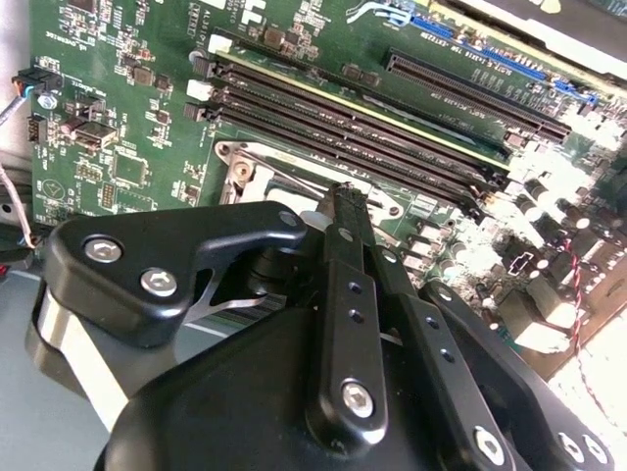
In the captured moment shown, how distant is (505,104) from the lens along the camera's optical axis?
0.168m

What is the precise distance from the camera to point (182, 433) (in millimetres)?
53

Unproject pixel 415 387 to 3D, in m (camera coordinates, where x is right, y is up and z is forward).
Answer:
(0.021, -0.032, 0.080)

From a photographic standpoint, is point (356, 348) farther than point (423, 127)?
No

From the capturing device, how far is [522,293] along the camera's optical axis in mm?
227

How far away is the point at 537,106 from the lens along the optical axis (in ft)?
0.581

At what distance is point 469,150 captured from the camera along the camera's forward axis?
15.6 centimetres

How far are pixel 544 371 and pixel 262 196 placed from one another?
0.619 ft

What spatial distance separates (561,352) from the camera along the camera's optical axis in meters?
0.214

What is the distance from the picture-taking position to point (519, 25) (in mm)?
102

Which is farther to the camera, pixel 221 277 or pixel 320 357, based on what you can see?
pixel 221 277

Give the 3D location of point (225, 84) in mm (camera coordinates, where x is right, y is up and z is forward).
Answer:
(-40, 68, 176)

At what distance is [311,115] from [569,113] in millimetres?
121

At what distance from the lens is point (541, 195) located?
0.192 metres

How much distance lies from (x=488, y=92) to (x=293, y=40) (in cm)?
8.8

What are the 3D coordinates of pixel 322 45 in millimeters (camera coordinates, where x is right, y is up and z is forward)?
(4, 82, 168)

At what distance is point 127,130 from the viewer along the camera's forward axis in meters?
0.193

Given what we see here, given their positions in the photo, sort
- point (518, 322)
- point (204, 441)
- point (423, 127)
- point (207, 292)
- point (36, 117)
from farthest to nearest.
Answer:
point (518, 322)
point (36, 117)
point (423, 127)
point (207, 292)
point (204, 441)

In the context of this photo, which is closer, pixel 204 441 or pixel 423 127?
pixel 204 441

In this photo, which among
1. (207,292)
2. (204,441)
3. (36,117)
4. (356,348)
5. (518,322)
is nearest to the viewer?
(204,441)

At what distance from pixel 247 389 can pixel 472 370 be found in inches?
2.57

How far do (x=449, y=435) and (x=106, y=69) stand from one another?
19.8 cm

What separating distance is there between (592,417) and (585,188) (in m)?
0.114
